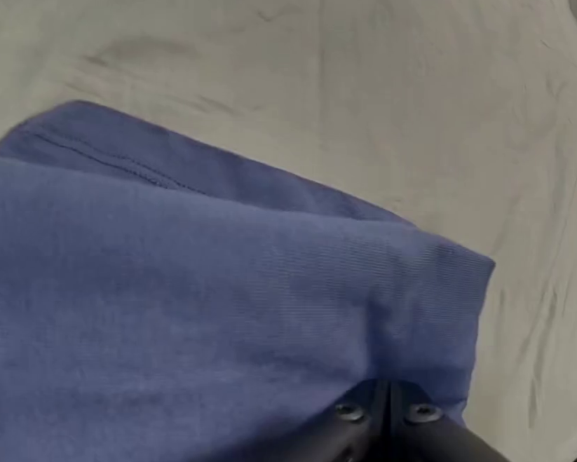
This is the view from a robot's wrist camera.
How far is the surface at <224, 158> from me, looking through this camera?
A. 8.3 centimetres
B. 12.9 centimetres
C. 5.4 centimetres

B.

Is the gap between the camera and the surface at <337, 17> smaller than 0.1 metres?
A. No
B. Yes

A.

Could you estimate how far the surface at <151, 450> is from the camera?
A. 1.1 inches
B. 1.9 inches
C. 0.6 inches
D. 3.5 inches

D.

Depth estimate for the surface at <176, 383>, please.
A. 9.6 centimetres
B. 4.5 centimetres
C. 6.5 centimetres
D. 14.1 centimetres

A.

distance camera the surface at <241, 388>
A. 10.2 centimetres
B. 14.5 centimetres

A.

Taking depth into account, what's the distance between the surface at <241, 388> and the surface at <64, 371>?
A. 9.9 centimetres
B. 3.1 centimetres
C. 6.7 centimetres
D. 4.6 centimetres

D.

